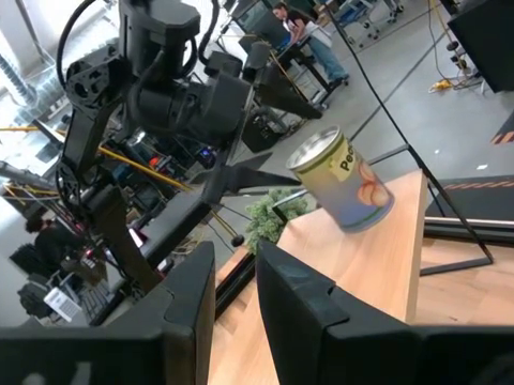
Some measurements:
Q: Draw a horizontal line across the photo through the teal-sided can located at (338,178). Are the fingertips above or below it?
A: below
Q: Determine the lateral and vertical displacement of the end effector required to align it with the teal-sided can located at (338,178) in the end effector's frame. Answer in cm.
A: 11.6 to the right, then 4.6 down
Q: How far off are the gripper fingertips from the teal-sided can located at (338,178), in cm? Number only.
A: 25.3
